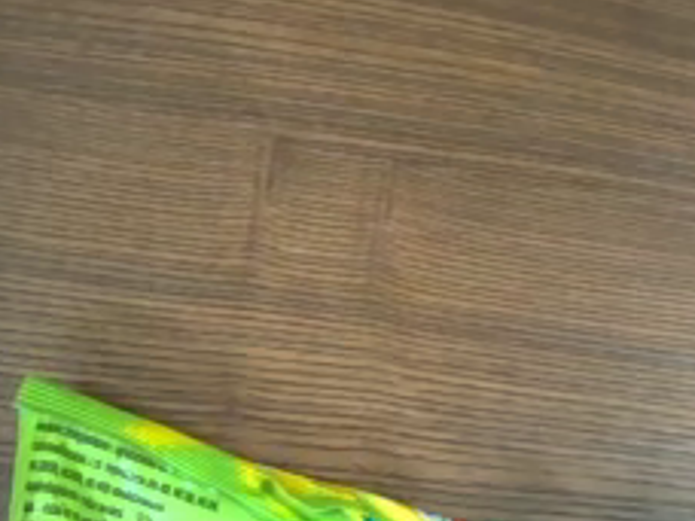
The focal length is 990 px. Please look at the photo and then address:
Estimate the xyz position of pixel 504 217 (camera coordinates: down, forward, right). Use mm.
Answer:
(-13, 302, 48)

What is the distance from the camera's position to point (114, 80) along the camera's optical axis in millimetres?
281

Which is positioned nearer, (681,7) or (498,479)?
(498,479)

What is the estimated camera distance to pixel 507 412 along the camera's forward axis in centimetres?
29.3

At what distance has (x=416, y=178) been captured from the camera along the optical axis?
29.7 centimetres

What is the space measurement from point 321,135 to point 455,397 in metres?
0.09

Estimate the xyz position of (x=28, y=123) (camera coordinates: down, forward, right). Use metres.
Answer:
(-0.037, 0.274, -0.087)

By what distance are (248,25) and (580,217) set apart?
116 mm

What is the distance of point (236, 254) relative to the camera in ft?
0.93

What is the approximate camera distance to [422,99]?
30.1 cm

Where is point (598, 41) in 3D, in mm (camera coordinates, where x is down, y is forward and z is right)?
(-69, 317, 80)

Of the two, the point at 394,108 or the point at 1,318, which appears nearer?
the point at 1,318

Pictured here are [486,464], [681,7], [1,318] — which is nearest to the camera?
[1,318]

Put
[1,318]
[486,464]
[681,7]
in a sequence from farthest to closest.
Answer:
[681,7], [486,464], [1,318]

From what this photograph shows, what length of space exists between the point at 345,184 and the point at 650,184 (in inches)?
3.90

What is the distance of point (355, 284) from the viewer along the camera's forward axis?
0.29 metres

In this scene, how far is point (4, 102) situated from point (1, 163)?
0.056 feet

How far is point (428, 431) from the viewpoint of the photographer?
287 mm

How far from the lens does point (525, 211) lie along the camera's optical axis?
30.4cm

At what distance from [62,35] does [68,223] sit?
5.3cm

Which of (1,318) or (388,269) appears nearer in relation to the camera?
(1,318)

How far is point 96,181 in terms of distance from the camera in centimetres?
27.6

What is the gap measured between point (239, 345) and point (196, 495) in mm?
51
